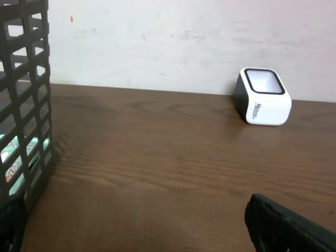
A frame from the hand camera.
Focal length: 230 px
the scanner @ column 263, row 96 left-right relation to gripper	Right
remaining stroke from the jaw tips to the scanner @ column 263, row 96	36.0 cm
